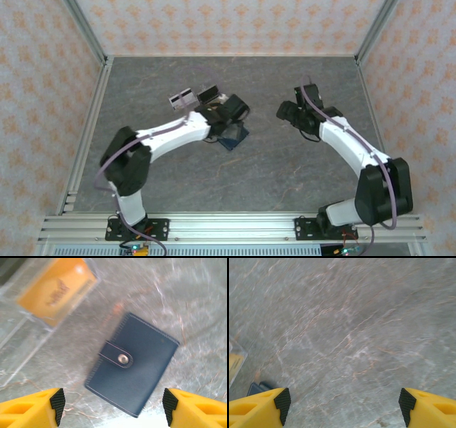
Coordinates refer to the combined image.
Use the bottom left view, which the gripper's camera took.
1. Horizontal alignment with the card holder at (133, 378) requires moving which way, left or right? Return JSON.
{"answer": "right"}
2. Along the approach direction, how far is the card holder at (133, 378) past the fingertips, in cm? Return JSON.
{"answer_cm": 6.0}
